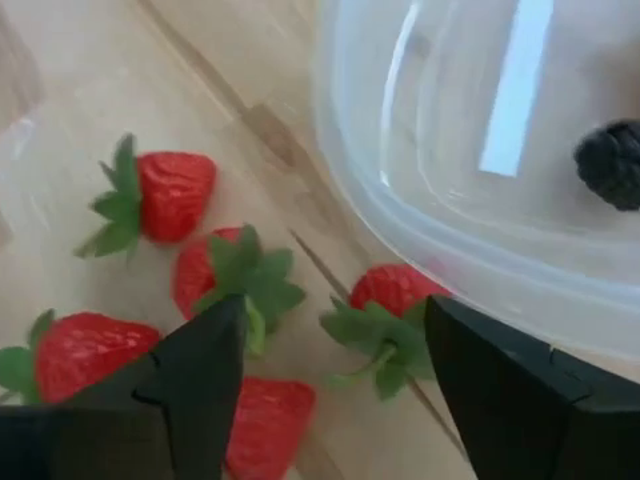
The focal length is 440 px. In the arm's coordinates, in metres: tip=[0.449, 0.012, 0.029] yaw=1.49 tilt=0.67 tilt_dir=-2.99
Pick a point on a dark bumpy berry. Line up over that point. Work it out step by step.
Dark bumpy berry: at (624, 163)
Where the gripper would land: (357, 325)
Error right in the image ≈ 0.079 m
Error up in the image ≈ 0.043 m
Image right, in the arm's axes = (cos(yaw), sin(yaw)) = (cos(1.49), sin(1.49)) = (0.081, 0.997)
Image up, in the arm's axes = (-sin(yaw), cos(yaw)) = (-0.997, 0.081)
Move = error right × image right + error up × image up = 0.079 × (0.081, 0.997) + 0.043 × (-0.997, 0.081) = (-0.036, 0.082) m
Target = tip + move = (0.449, 0.012) + (-0.036, 0.082) = (0.413, 0.094) m
Length of the move = √((-0.036)² + 0.082²) = 0.090 m
Lined up to begin with (within 0.02 m)? 0.090 ≥ 0.02, so no
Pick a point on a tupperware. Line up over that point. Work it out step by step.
Tupperware: at (467, 254)
Where the gripper would land: (357, 325)
Error right in the image ≈ 0.036 m
Error up in the image ≈ 0.023 m
Image right, in the arm's axes = (cos(yaw), sin(yaw)) = (cos(1.49), sin(1.49)) = (0.081, 0.997)
Image up, in the arm's axes = (-sin(yaw), cos(yaw)) = (-0.997, 0.081)
Move = error right × image right + error up × image up = 0.036 × (0.081, 0.997) + 0.023 × (-0.997, 0.081) = (-0.020, 0.038) m
Target = tip + move = (0.449, 0.012) + (-0.020, 0.038) = (0.429, 0.050) m
Length of the move = √((-0.020)² + 0.038²) = 0.043 m
Lined up to begin with (within 0.02 m)? 0.043 ≥ 0.02, so no
